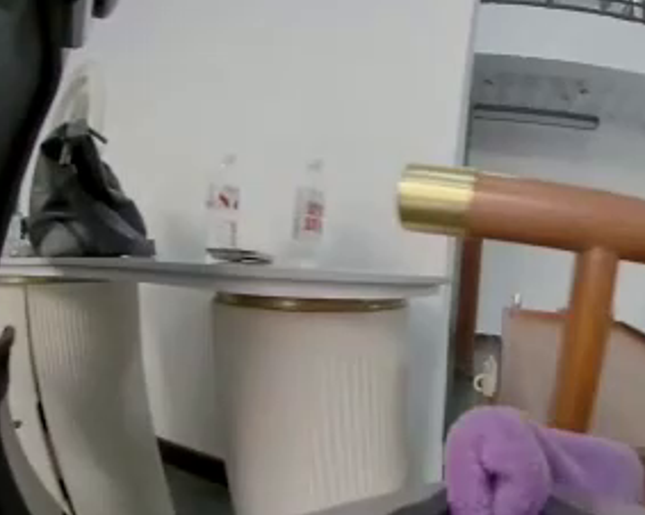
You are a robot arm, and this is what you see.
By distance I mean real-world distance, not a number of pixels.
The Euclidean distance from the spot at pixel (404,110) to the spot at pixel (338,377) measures 27.9 inches.
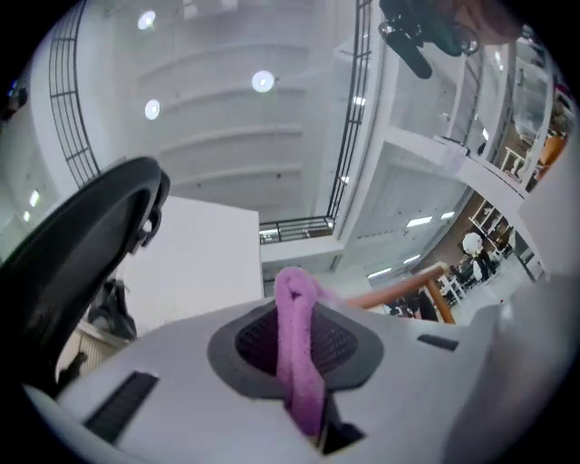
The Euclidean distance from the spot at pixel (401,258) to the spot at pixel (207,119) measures 355.5 inches.
